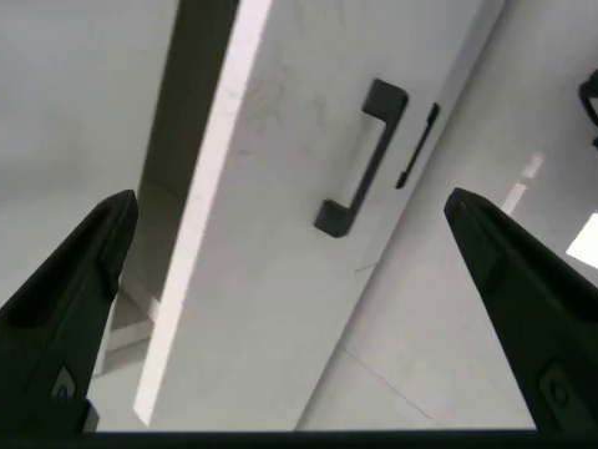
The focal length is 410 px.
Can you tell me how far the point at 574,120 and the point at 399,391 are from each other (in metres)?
0.493

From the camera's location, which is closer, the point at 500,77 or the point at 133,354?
the point at 133,354

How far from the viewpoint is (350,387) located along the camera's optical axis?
0.781m

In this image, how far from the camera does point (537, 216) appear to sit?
59.1cm

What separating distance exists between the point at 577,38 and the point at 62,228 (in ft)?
2.075

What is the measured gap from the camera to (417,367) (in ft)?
2.312

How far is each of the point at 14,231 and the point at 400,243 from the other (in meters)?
0.559

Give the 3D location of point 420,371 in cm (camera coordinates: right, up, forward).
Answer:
(20.3, -24.7, 70.3)

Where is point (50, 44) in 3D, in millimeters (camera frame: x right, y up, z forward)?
(-103, 75, 163)

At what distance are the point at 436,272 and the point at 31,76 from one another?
0.617m

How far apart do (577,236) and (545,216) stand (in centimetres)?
4.4

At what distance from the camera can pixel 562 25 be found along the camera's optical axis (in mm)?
558

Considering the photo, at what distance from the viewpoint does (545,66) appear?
0.571 metres

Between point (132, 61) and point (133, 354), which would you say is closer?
point (132, 61)

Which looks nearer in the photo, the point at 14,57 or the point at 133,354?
the point at 14,57

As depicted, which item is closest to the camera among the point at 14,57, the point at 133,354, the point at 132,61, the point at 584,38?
the point at 14,57

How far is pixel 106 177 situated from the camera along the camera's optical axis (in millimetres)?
210

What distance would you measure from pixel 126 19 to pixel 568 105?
574mm

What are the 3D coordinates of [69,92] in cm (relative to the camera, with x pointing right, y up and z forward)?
(-10.3, 5.9, 17.7)

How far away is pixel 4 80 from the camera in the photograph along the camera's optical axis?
0.515 ft

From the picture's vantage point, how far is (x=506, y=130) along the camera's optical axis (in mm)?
602

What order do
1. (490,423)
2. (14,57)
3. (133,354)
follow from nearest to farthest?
(14,57), (133,354), (490,423)

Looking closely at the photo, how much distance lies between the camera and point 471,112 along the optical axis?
52.9cm
